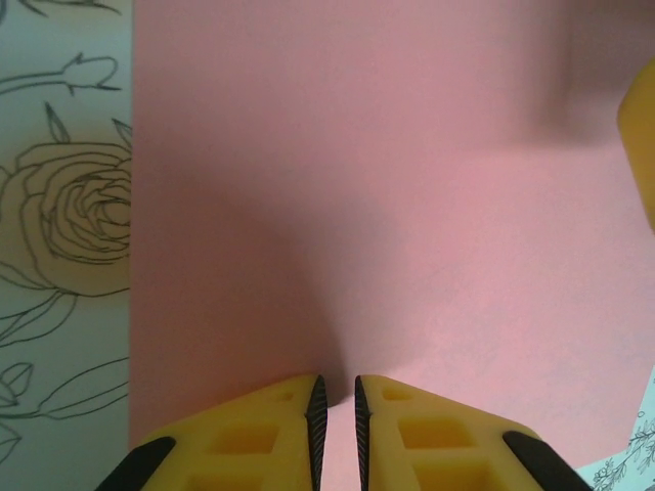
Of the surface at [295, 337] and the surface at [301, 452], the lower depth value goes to the surface at [301, 452].
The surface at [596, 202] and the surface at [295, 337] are 10.3 cm apart.
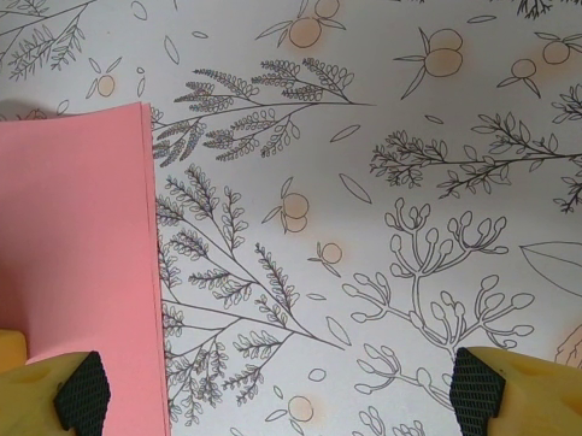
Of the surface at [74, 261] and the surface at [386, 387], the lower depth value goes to the surface at [386, 387].
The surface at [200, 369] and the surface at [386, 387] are 6.9 cm apart.
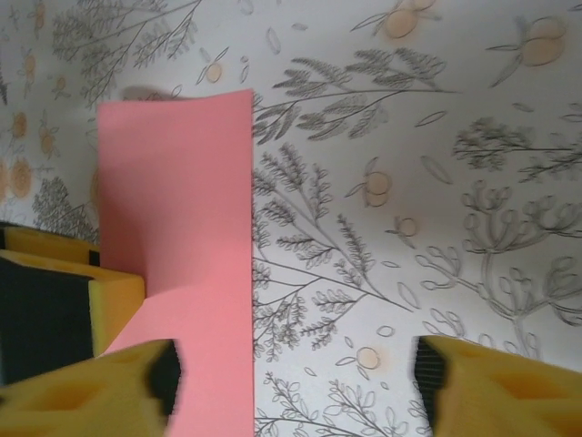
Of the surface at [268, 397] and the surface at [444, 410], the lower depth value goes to the surface at [444, 410].
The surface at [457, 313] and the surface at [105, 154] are 19.3 cm apart.
